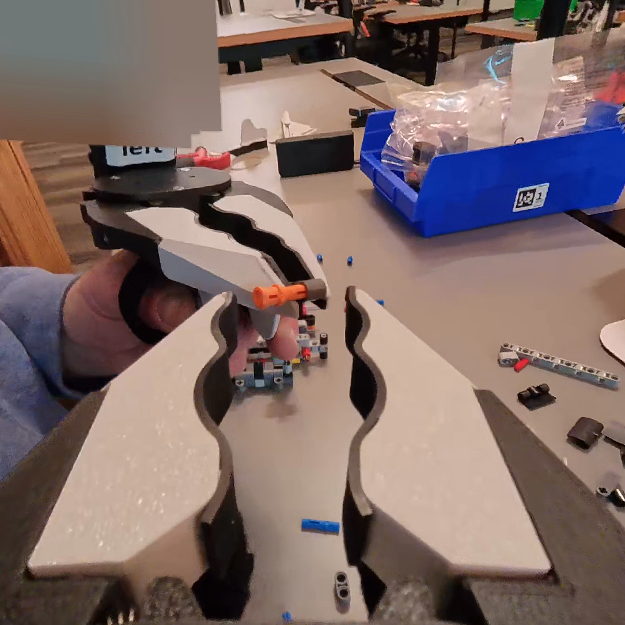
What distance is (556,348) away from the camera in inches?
15.99

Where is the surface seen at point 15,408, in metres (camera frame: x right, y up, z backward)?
(-0.172, -0.057, -0.257)

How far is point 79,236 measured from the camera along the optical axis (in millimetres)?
2273

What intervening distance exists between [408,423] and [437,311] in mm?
390

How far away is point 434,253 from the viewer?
1.826ft

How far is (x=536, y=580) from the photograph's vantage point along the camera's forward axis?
0.061 metres

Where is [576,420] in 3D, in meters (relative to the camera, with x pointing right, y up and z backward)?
(0.191, -0.080, -0.342)

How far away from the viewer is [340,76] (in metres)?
1.519

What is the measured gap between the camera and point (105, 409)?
85 millimetres

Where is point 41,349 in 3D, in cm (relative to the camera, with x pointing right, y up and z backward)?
(-16.1, -2.4, -26.7)

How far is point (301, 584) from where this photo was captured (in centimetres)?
25.5

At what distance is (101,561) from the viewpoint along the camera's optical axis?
5.9 centimetres

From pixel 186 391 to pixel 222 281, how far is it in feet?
0.273

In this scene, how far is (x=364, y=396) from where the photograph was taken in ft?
0.346

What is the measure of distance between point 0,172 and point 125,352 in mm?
532
